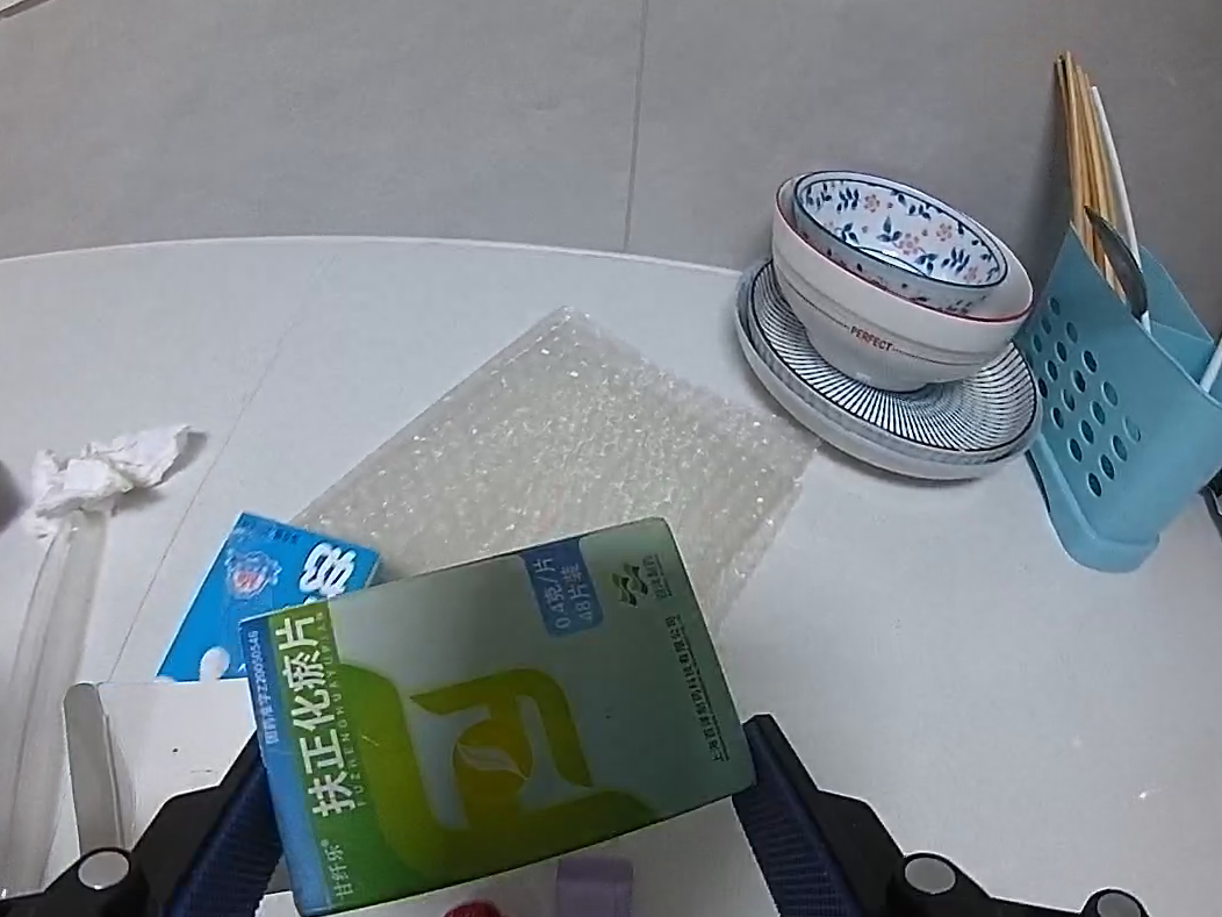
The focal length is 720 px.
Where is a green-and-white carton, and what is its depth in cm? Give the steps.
Location: (491, 715)
Endpoints: (457, 567), (531, 861)
Apparent span = √((531 - 457)² + (861 - 567)²) = 303 px
True span ≈ 4.6 cm
Distance from the camera = focal length × true span / apparent span = 720 × 4.6 / 303 = 10.9 cm
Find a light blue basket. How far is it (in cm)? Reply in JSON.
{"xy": [1130, 437], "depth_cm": 26.0}
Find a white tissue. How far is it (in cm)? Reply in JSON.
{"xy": [65, 485], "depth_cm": 30.5}
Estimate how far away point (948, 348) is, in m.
0.289
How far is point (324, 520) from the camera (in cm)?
32.2
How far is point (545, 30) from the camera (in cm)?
32.9
